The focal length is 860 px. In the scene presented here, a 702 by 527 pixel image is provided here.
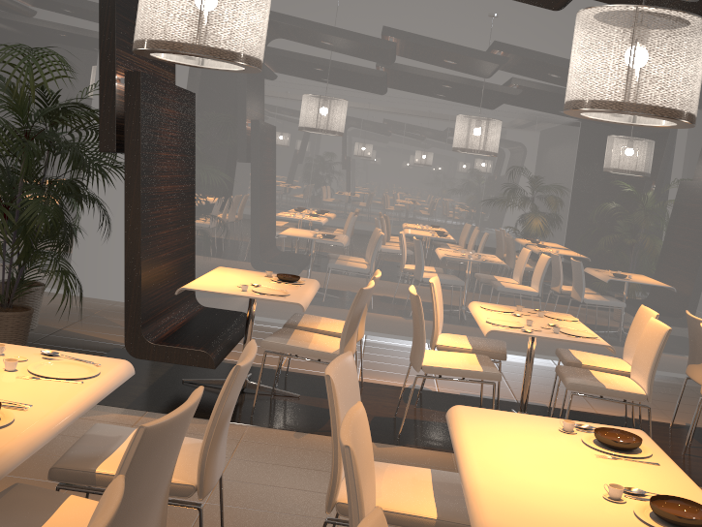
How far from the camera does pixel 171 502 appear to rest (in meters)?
2.96

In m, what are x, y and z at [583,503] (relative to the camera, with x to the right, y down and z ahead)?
(0.66, 0.67, 2.47)

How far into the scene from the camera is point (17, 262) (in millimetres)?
5591

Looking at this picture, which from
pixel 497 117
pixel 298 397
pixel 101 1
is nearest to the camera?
pixel 101 1

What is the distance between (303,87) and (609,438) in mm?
5448

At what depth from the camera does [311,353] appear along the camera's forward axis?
524 centimetres

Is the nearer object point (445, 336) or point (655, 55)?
point (655, 55)

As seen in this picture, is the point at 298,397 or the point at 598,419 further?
the point at 598,419

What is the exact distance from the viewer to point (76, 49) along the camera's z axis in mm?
7938

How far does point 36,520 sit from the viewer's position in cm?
254

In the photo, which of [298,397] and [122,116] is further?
[298,397]

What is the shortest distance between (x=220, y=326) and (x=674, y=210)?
175 inches

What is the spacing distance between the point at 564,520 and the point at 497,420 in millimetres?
885

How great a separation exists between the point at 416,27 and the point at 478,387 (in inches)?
131

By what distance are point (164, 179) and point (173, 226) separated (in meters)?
0.40

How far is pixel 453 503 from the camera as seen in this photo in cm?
305

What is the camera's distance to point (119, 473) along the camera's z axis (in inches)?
87.3

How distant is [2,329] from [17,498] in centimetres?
333

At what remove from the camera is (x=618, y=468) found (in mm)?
2823

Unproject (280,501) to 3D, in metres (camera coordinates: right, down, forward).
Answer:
(-0.32, 1.09, 4.11)

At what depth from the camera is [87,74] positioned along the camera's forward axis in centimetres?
796

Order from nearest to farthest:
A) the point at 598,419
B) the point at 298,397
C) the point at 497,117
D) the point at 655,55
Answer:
the point at 655,55 → the point at 298,397 → the point at 598,419 → the point at 497,117

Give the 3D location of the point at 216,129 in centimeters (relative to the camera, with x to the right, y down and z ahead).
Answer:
(-126, -125, 796)
